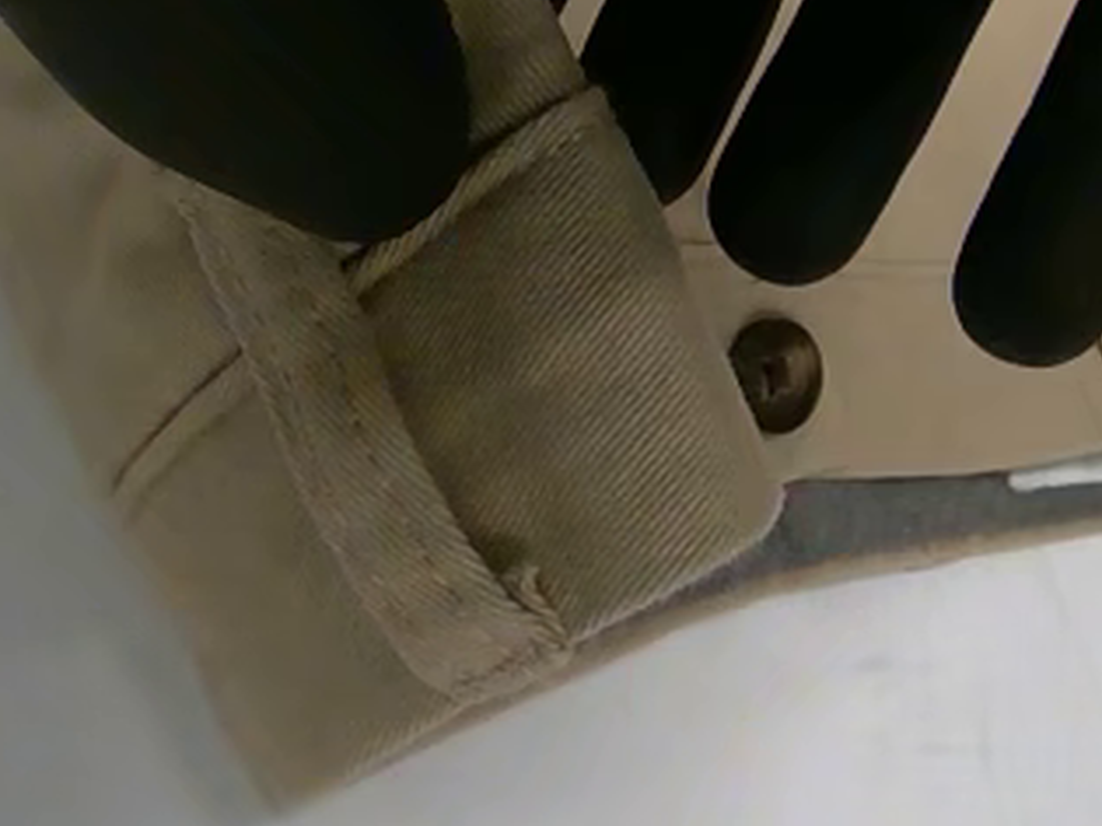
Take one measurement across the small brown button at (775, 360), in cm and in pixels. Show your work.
Actual size: about 2.0 cm
Edges: (759, 319), (802, 426)
Size in the image = sqrt((802 - 759)^2 + (426 - 319)^2) = 115 px
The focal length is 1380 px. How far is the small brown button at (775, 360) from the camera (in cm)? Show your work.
Depth = focal length * actual size / size in the image = 1380 * 2.0 / 115 = 24.0 cm
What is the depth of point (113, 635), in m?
0.168
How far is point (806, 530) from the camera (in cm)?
23.1
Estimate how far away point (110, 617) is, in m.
0.169
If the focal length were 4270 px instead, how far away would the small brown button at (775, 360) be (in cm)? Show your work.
Depth = focal length * actual size / size in the image = 4270 * 2.0 / 115 = 74.3 cm
